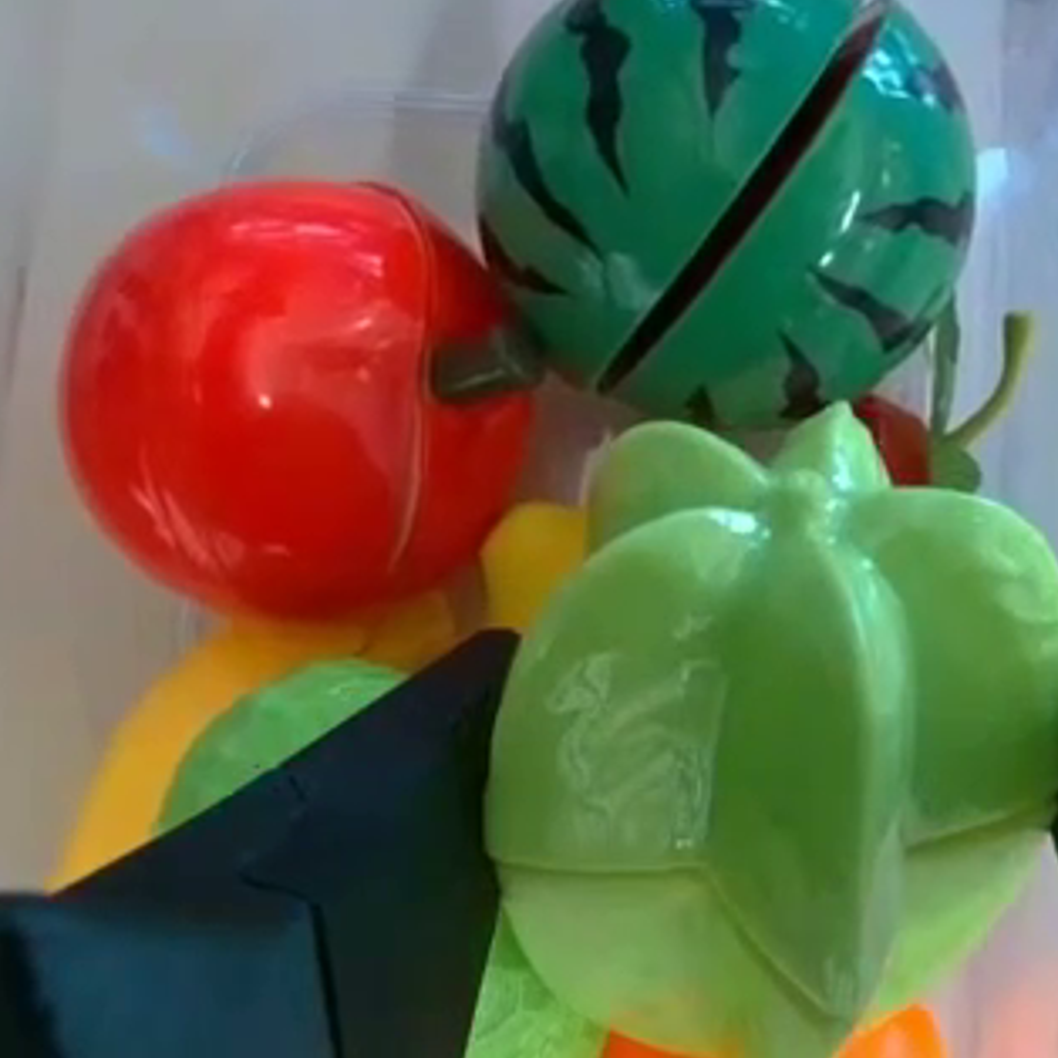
Is the red fruit @ 261,389 lost if only the right half of the frame is kept?
yes
Printed on a clear overhead transparency and flipped over, which side of the red fruit @ 261,389 would the green pepper @ 786,736 show up on, right or left?
left
Would it be a mistake to say the green pepper @ 786,736 is farther from the camera than the red fruit @ 261,389?
yes
Cropping away the half of the image with the green pepper @ 786,736, which half would be kept, right or left?
left
